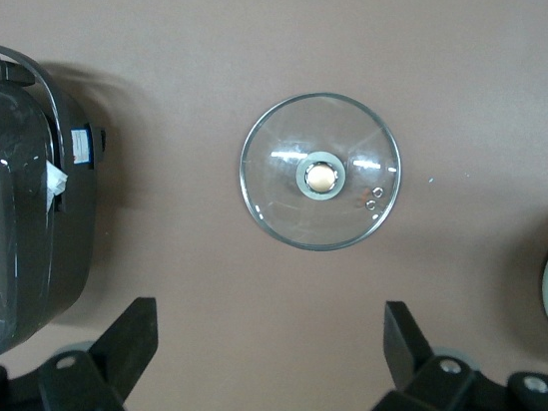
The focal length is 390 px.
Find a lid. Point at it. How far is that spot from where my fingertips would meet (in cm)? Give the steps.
Where the fingertips would meet: at (271, 322), depth ≈ 16.4 cm
Lid: at (319, 167), depth ≈ 52.6 cm
Ahead = object depth - fingertip depth = 52.6 - 16.4 = 36.2 cm
Right of the fingertips ≈ 4.3 cm
Down from the fingertips ≈ -7.4 cm
Distance = √(ahead² + right² + down²) = √(36.2² + 4.3² + (-7.4)²) = 37.2 cm
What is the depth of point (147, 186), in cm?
60.3
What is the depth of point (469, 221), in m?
0.590
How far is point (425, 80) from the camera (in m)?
0.568
